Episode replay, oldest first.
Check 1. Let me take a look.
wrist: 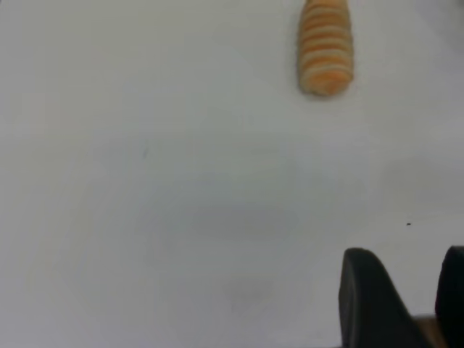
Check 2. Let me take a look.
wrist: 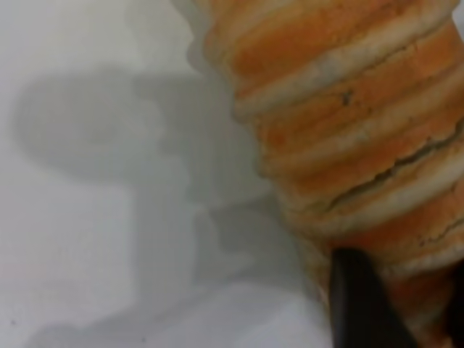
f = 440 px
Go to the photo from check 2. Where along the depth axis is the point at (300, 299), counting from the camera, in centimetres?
14.3 cm.
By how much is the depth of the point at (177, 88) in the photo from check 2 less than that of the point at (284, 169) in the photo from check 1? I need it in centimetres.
36.1 cm.
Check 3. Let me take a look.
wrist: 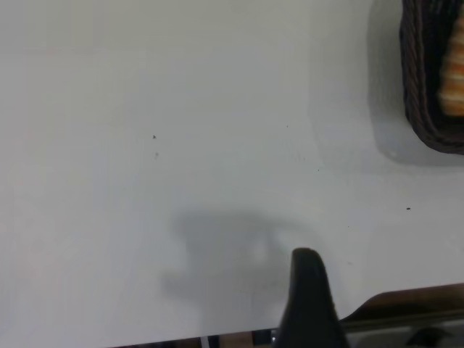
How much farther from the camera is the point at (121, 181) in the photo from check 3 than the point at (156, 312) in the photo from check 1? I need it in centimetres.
8.7 cm.
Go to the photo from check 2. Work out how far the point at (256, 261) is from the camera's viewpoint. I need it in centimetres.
13.9 cm.
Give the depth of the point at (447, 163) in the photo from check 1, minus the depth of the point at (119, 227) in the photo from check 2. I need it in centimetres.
36.0 cm.
